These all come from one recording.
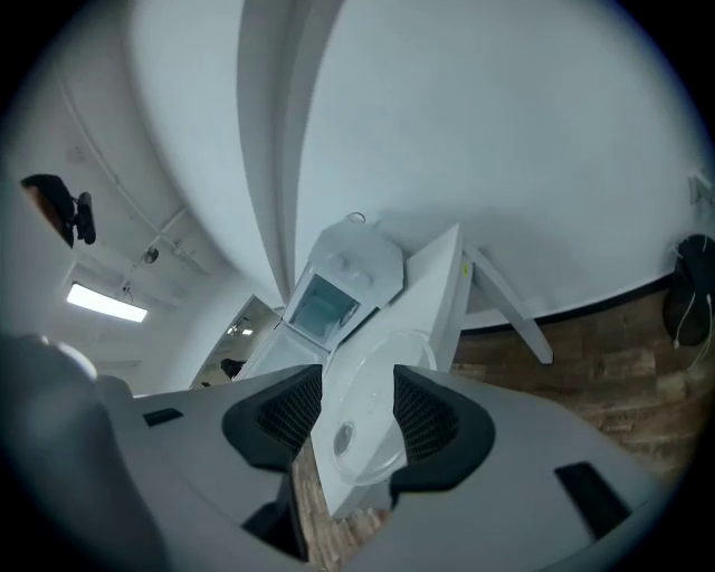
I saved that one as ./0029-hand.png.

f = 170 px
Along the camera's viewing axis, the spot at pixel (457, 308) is 27.8 cm out.
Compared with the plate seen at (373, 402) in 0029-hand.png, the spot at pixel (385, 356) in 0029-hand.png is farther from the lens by 6.1 cm.
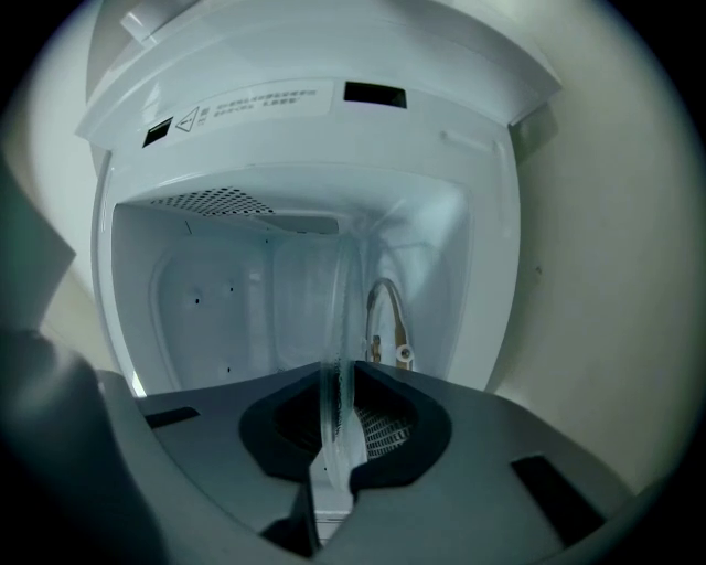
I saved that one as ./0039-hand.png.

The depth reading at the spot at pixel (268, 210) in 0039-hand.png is 11.4 cm.
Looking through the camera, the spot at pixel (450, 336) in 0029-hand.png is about 25.5 cm away.
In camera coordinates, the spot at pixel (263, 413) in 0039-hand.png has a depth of 4.8 cm.
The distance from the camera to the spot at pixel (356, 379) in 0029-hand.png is 36.8 cm.
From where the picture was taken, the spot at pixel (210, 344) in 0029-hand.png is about 250.7 cm away.
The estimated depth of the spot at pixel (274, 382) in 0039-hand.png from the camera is 6.7 cm.
